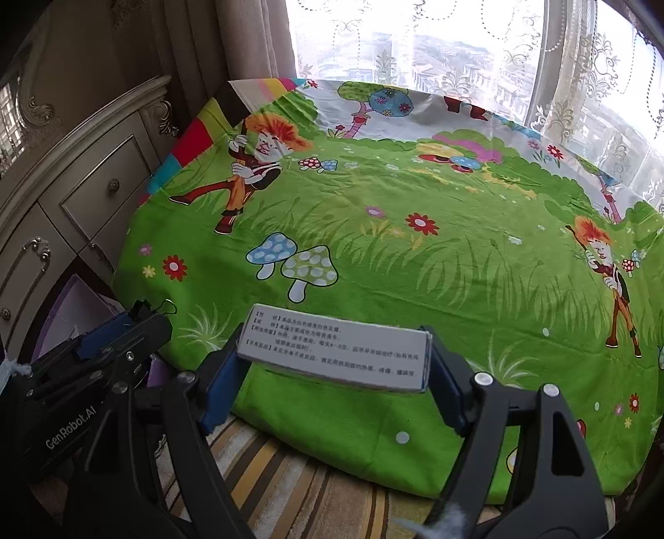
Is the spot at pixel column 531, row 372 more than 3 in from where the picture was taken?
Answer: Yes
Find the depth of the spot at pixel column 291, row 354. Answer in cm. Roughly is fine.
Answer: 9 cm
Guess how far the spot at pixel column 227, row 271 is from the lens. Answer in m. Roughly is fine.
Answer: 0.25 m
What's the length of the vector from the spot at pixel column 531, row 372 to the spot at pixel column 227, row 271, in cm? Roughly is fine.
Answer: 32 cm
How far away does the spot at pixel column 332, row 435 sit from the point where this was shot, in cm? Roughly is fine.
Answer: 15 cm
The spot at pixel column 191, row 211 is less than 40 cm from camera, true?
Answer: Yes
